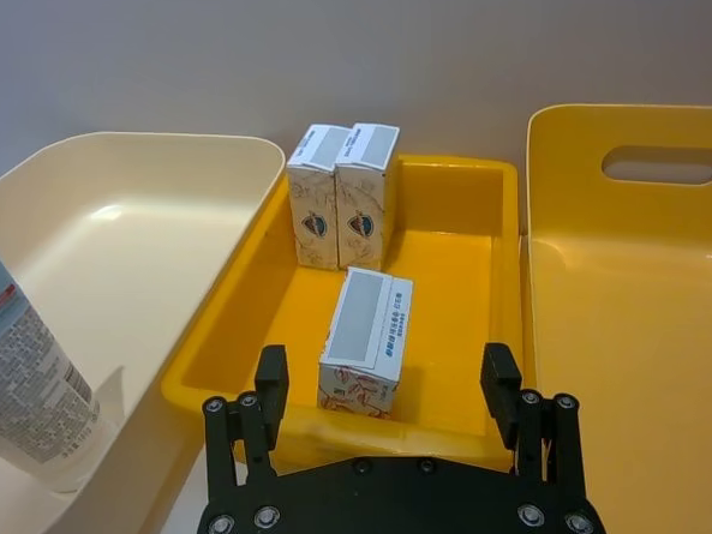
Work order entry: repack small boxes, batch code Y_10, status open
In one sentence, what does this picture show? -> It shows my black gripper in front of a yellow tray of small boxes, with a cream bin on one side and another yellow bin on the other.
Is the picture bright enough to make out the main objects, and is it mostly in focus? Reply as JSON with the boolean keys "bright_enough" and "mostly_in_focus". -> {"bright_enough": true, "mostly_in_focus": true}
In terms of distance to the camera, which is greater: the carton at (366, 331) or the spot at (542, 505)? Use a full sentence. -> Comparing the spot at (542, 505) and the carton at (366, 331), the more distant object is the carton at (366, 331).
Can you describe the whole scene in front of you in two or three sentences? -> A yellow-orange tray holds three small patterned boxes, two standing side by side at the back and one nearer to me. A cream bin with a printed bottle or can in it is on the left, and another yellow bin with a handle slot is on the right. My black gripper fingers are at the bottom, in front of a plain grey wall.
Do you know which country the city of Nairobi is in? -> Kenya
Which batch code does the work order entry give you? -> Y_10
